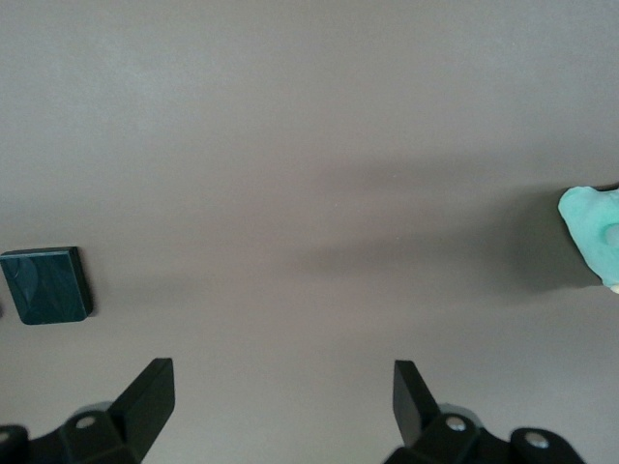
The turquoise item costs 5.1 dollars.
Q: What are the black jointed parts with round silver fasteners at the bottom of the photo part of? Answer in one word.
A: gripper
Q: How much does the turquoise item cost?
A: 5.1 dollars
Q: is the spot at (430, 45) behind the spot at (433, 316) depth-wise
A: no
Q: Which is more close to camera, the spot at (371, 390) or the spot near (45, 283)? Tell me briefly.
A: The spot near (45, 283) is nearer the lens.
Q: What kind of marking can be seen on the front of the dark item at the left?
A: faint lighter streaks
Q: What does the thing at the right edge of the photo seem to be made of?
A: It seems to be made of soft, plush-like fabric.
